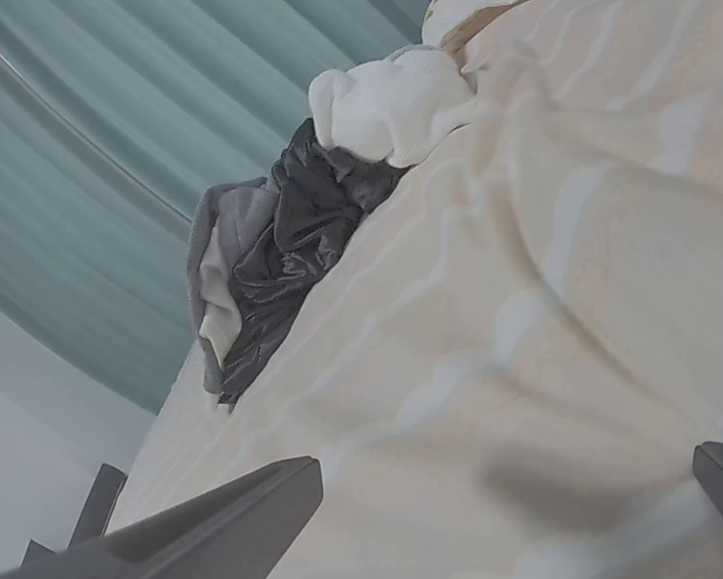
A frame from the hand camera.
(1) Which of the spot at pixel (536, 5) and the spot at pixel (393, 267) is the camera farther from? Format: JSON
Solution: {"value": "spot at pixel (536, 5)"}
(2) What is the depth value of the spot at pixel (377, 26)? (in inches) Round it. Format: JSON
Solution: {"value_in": 54}
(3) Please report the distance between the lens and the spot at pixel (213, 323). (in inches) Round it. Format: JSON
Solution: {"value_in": 17}
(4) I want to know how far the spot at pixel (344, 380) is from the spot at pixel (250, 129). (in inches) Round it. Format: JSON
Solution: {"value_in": 64}
